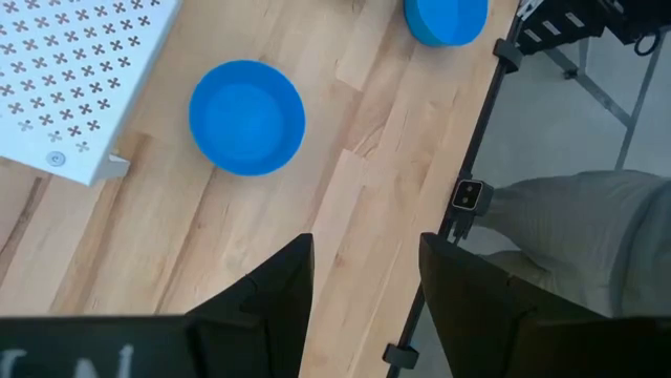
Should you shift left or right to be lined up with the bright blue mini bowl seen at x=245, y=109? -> In the photo, the bright blue mini bowl seen at x=245, y=109 is found to the left of the gripper.
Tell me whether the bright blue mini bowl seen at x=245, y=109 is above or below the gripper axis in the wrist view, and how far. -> Seen from the wrist camera, the bright blue mini bowl seen at x=245, y=109 sits off the gripper axis vertically, at 11mm up.
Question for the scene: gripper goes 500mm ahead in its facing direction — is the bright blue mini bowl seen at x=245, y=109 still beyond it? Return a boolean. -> False
